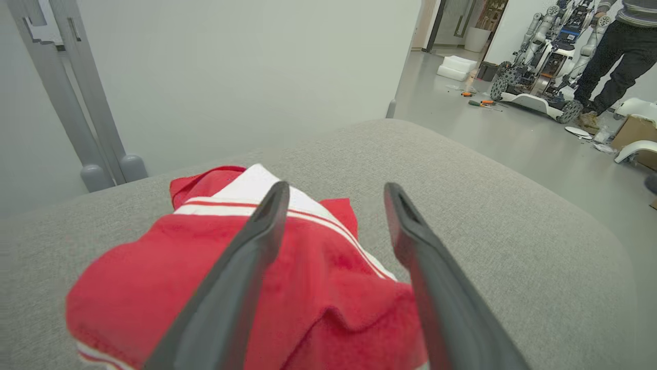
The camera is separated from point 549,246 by 30.1 cm.
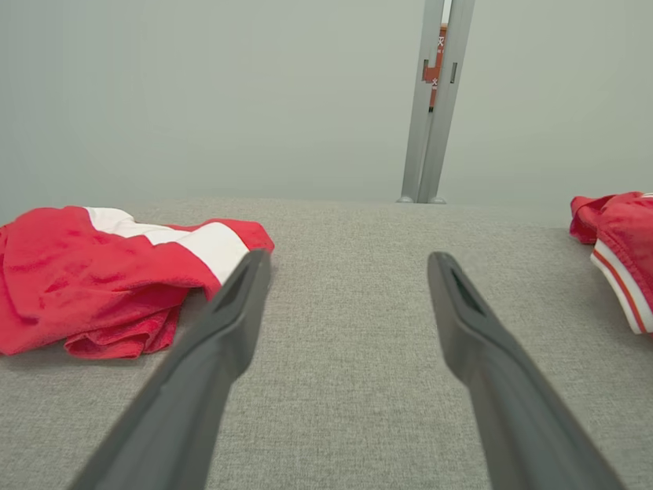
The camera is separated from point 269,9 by 62.4 cm.
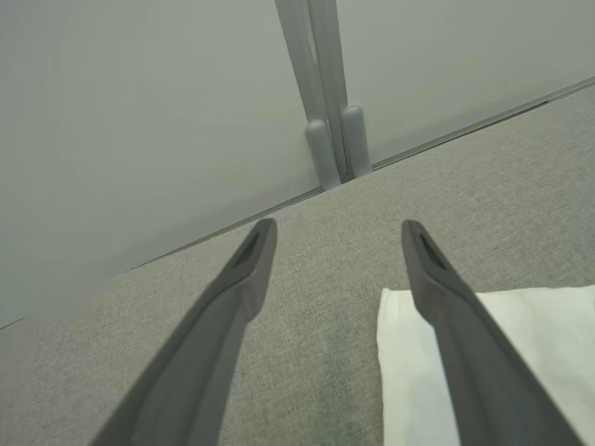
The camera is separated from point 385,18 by 40.5 cm.
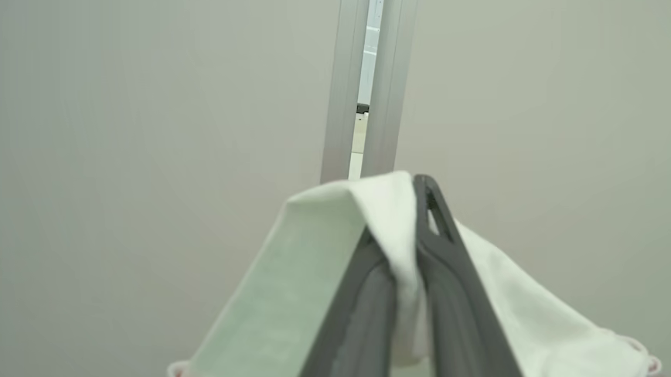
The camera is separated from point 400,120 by 45.1 cm.
